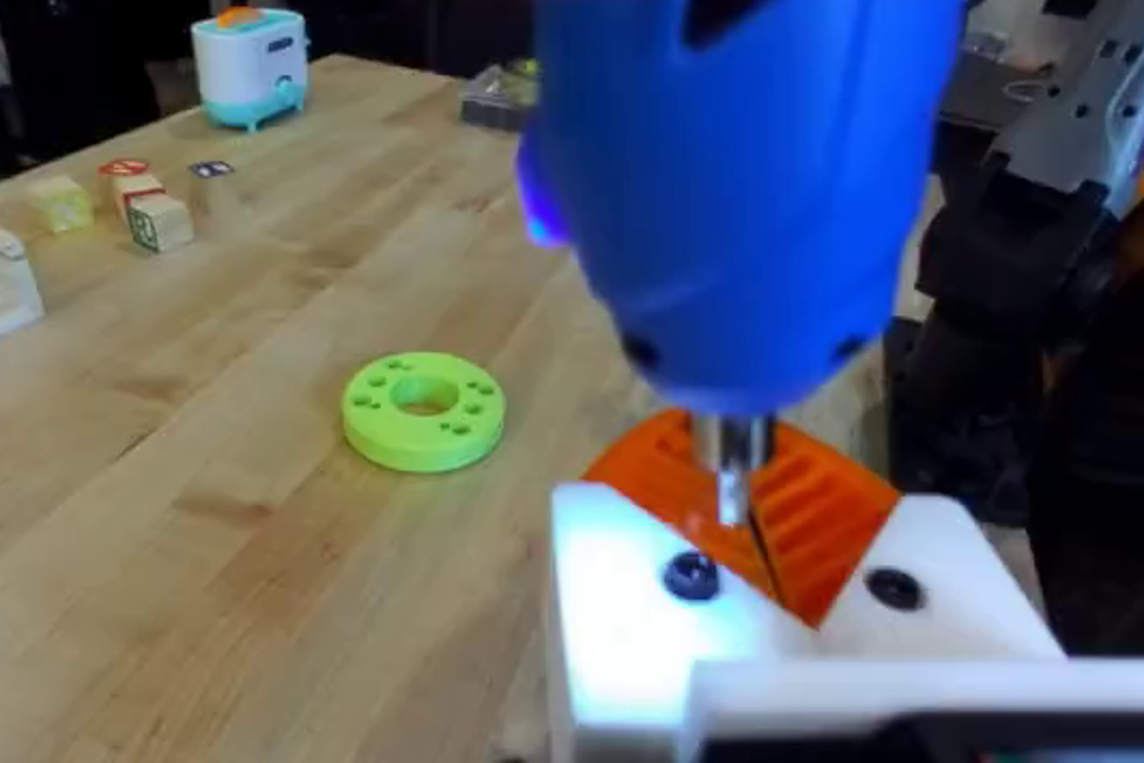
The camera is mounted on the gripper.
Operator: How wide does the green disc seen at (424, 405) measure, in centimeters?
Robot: 8.6 centimeters
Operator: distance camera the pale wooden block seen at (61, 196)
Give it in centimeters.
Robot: 56.7 centimeters
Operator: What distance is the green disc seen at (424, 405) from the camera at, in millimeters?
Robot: 448 millimeters
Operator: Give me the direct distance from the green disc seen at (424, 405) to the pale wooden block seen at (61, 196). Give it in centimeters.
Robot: 33.7 centimeters
